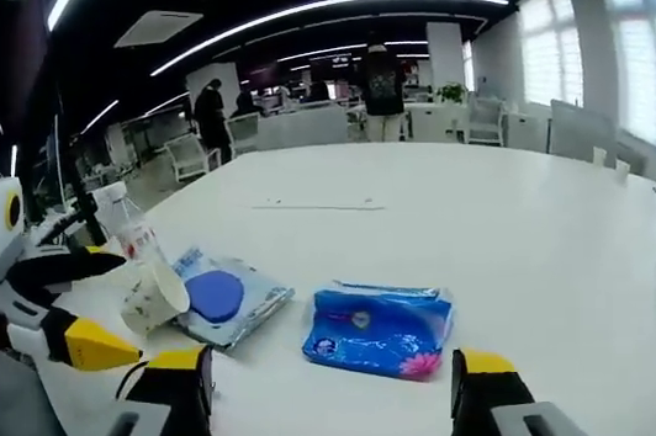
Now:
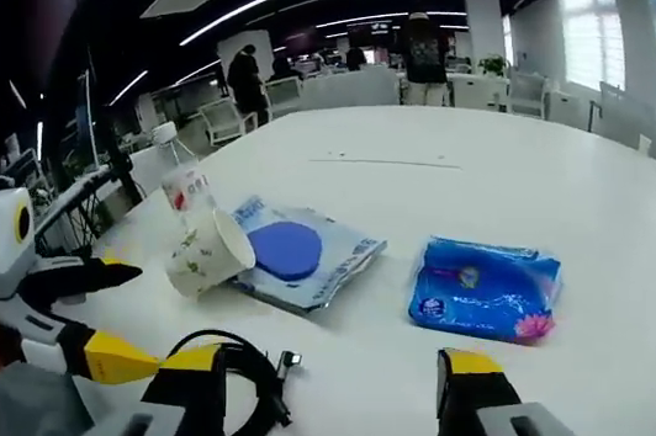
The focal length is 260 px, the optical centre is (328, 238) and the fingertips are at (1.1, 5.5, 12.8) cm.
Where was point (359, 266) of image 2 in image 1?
[266, 311]
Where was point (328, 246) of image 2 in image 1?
[248, 293]
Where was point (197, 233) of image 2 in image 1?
[142, 283]
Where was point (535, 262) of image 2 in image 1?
[426, 305]
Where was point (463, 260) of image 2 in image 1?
[354, 306]
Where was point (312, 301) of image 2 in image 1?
[227, 340]
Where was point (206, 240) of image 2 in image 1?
[148, 289]
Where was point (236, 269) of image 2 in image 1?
[172, 313]
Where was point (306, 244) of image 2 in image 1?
[230, 291]
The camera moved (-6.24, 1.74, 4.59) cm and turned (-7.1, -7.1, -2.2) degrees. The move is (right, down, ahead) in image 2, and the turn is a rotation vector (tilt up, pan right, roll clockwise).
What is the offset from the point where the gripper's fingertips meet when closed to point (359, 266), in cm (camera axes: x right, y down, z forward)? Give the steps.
Same point in image 1: (266, 311)
Lens distortion: small
With the camera's turn undone = (266, 311) rotated by (7.1, 7.1, 2.2) degrees = (298, 274)
Disparity in x = 298 - 359 = -61 px
Pixels from centre = 298 - 328 = -30 px
Depth = (focal length · move right - pixels from centre · move ahead) / disparity = (260 · (-6.24) - (-30) · 4.59) / (-61) = (-1622.4 - (-137.7)) / (-61) = -1484.7 / (-61) = 24.3 cm
Right of the camera = (x - centre x) · depth / focal length = (359 - 328) · 24.3 / 260 = 2.9 cm
Down from the camera = (y - centre y) · depth / focal length = (266 - 238) · 24.3 / 260 = 2.6 cm
Offset = (right, down, depth) - fingertips = (2.9, 2.6, 24.3) - (1.1, 5.5, 12.8) = (1.8, -2.9, 11.5) cm
Would closing now pinch that exact spot? no
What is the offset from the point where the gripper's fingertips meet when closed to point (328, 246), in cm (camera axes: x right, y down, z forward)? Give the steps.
Same point in image 1: (248, 293)
Lens distortion: too large to triangulate
Estimated depth ≈ 27.9 cm
Right of the camera = (x - centre x) · depth / focal length = (328 - 328) · 27.9 / 260 = 0.0 cm
Down from the camera = (y - centre y) · depth / focal length = (246 - 238) · 27.9 / 260 = 0.9 cm
Offset = (right, down, depth) - fingertips = (0.0, 0.9, 27.9) - (1.1, 5.5, 12.8) = (-1.1, -4.6, 15.1) cm
Would closing now pinch that exact spot? no
